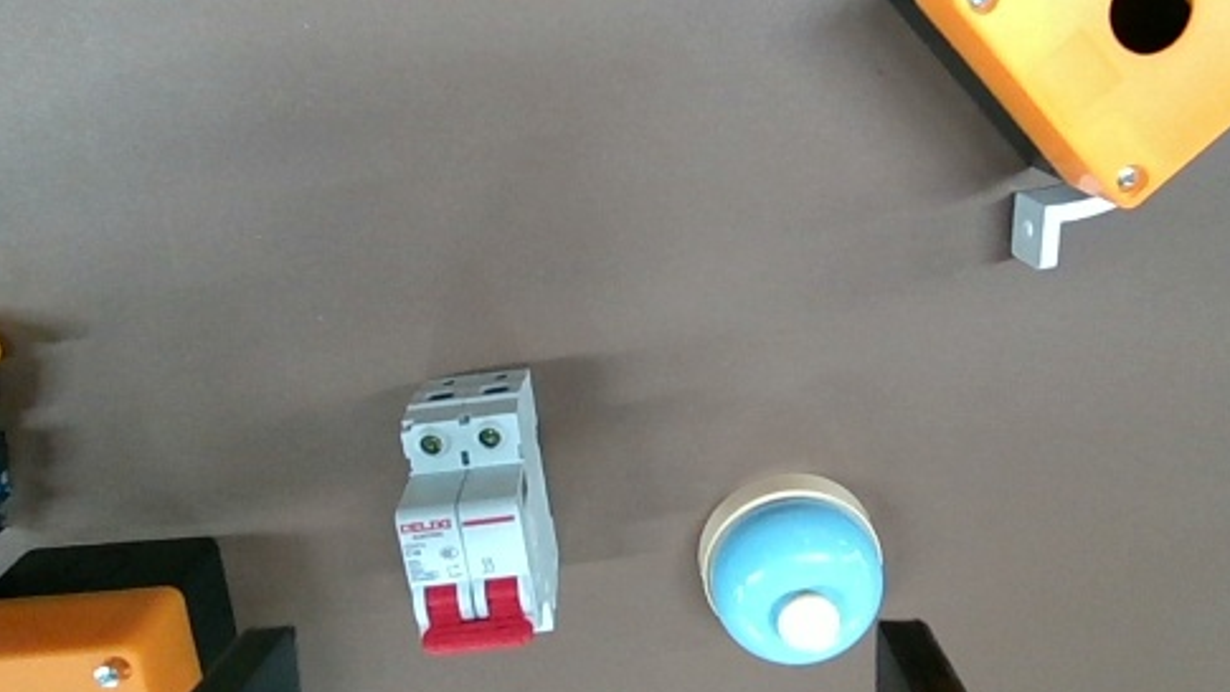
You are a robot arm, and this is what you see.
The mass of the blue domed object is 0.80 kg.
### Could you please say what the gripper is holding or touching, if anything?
Nothing

### What width must the gripper clear to close on the blue dome located at <792, 566>? [millimetres] Tell me briefly.
Close to 61 millimetres.

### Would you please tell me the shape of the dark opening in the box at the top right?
Round

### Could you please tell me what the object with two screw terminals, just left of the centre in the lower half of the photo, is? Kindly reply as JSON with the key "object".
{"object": "circuit breaker"}

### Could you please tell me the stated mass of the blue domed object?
The stated mass of the blue domed object is 0.80 kg.

